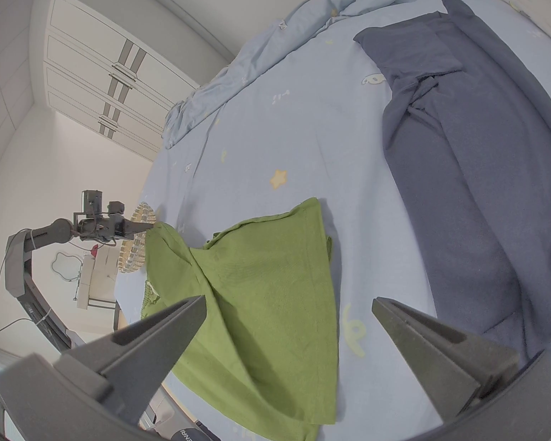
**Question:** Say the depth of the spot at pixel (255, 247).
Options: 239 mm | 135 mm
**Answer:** 239 mm

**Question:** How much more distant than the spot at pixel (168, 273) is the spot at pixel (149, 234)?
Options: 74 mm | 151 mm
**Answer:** 74 mm

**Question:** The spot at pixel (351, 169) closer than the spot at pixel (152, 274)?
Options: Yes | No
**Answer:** Yes

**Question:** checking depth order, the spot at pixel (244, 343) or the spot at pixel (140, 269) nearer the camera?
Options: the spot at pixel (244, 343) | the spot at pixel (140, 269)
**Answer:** the spot at pixel (244, 343)

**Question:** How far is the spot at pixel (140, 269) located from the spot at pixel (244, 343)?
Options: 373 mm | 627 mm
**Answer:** 627 mm

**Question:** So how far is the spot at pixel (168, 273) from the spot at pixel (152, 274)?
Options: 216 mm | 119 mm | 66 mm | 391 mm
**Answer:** 66 mm

